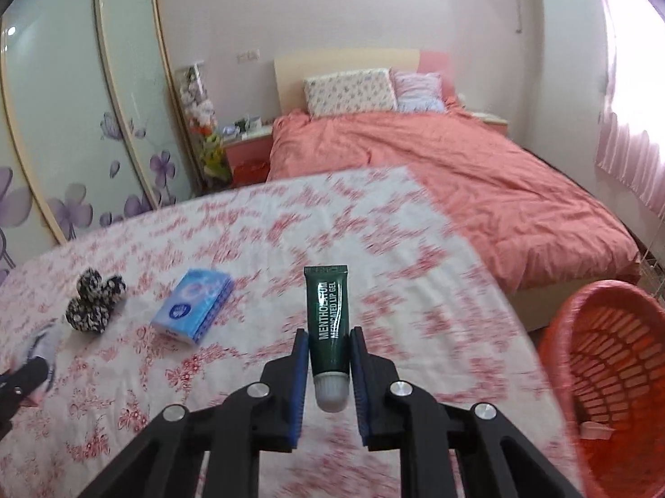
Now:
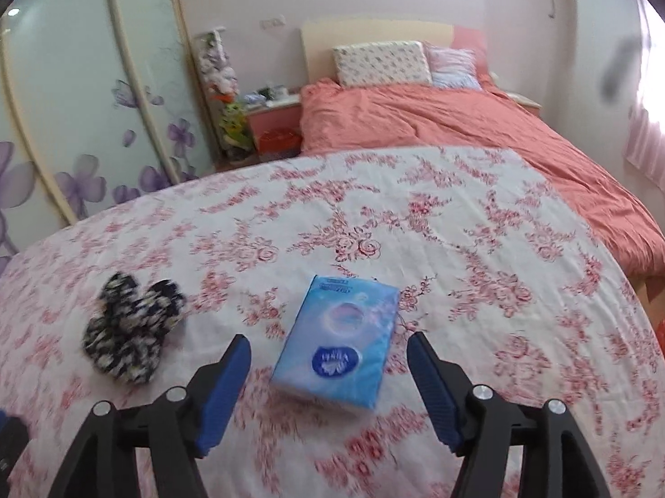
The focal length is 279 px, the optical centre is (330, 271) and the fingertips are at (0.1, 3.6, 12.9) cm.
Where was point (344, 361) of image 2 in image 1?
[183, 310]
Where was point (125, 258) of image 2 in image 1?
[99, 267]
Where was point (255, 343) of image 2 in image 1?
[156, 309]
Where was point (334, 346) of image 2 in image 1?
[181, 303]
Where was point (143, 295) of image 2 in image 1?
[102, 282]
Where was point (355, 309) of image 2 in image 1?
[199, 285]
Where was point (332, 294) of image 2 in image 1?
[192, 278]
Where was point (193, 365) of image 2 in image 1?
[125, 323]
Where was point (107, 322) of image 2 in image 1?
[81, 296]
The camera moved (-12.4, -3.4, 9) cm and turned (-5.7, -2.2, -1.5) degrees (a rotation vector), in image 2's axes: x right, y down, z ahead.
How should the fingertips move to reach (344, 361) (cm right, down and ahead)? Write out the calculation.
Match in image 1: (183, 310)
Lens distortion: too large to triangulate
Depth by eye ~ 13.0 cm
Right of the camera ~ 0.7 cm
Down from the camera ~ 4.4 cm
From the fingertips = (right, down, depth) - fingertips = (0.7, 4.4, 13.0) - (0.1, 3.6, 12.9) = (0.6, 0.8, 0.1) cm
Would the fingertips close on that exact spot? yes
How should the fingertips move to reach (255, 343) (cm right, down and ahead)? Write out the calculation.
Match in image 1: (156, 309)
Lens distortion: too large to triangulate
Depth by eye ~ 16.3 cm
Right of the camera ~ -4.6 cm
Down from the camera ~ 4.4 cm
From the fingertips = (right, down, depth) - fingertips = (-4.6, 4.4, 16.3) - (0.1, 3.6, 12.9) = (-4.7, 0.8, 3.4) cm
Would the fingertips close on that exact spot? no
